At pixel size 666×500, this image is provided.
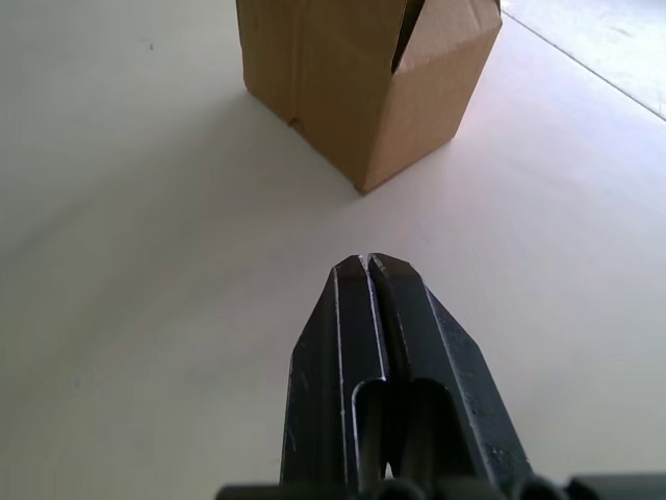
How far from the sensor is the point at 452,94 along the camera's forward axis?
192 mm

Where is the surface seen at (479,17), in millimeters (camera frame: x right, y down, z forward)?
(62, -99, 171)

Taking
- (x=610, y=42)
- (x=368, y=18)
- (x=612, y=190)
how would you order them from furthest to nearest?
(x=610, y=42), (x=612, y=190), (x=368, y=18)

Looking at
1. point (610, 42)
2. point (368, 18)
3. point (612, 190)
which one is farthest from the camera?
point (610, 42)

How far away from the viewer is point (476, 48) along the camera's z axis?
18.1 cm

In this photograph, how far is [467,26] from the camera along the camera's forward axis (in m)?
0.168

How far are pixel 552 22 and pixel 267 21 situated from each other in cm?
25.2

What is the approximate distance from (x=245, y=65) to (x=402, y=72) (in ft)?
0.352

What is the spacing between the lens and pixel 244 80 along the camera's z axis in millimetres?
233

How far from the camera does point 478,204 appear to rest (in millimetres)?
197

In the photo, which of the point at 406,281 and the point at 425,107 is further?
the point at 425,107

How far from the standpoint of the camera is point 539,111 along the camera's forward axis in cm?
23.5

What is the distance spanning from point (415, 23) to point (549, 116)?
0.430ft

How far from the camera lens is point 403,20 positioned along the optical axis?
0.465 feet

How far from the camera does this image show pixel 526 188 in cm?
20.4

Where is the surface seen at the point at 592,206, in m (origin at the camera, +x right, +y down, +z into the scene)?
(0.129, -0.021, 0.200)

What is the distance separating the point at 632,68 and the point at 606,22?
0.061 metres

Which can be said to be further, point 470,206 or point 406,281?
point 470,206

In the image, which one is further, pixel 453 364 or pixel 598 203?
pixel 598 203

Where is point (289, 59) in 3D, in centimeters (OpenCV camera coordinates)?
(-2.1, -9.1, 19.3)

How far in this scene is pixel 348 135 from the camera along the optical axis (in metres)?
0.189

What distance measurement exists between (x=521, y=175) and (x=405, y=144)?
0.066m

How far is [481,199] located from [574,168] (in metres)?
0.061
